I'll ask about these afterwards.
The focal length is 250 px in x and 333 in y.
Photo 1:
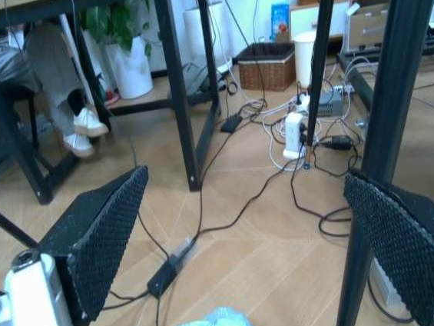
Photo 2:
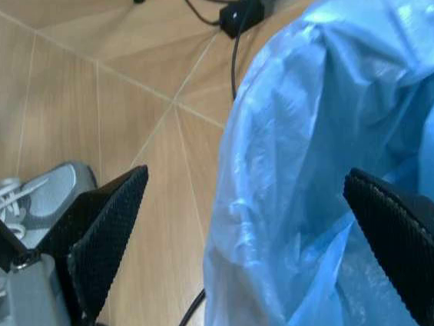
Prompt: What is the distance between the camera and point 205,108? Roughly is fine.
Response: 44 centimetres

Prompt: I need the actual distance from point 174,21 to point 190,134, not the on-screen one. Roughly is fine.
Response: 25 centimetres

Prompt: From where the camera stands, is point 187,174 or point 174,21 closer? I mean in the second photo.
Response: Point 187,174

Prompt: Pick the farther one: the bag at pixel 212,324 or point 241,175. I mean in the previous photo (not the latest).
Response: Point 241,175

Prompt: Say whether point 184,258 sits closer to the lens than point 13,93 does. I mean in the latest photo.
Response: Yes

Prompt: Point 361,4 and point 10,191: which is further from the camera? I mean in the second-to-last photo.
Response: Point 361,4

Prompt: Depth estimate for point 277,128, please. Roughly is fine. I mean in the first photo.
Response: 150 centimetres

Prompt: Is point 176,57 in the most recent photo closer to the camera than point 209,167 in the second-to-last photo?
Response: Yes

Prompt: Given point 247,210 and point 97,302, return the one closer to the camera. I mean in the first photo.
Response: Point 97,302

